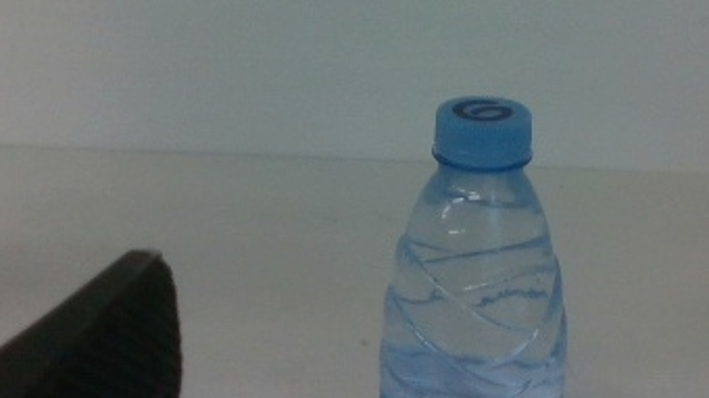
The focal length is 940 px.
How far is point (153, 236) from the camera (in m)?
0.55
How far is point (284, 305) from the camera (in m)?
0.49
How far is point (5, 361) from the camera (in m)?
0.09
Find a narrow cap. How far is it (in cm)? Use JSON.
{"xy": [482, 123], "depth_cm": 29.8}
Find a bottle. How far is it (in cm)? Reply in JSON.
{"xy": [472, 353], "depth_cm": 29.7}
